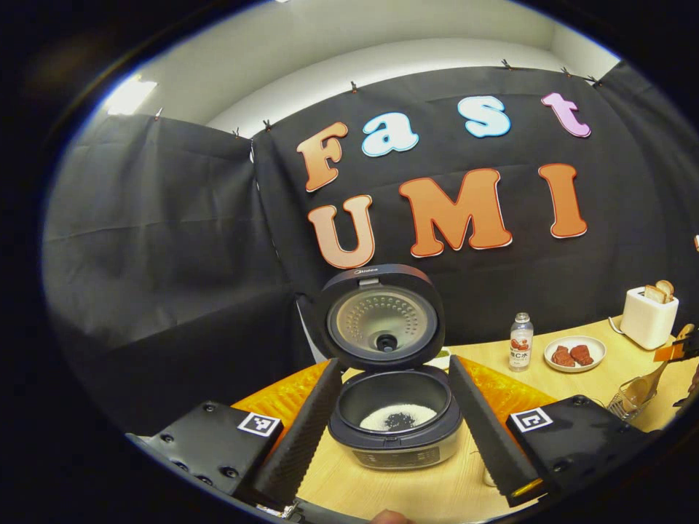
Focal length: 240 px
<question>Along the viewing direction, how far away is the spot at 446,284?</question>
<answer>742 millimetres</answer>
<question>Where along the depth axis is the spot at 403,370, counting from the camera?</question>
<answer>422 millimetres</answer>
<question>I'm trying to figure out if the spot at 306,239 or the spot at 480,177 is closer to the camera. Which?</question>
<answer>the spot at 480,177</answer>
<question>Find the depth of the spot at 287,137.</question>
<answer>1030 millimetres</answer>
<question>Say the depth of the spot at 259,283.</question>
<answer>971 millimetres</answer>
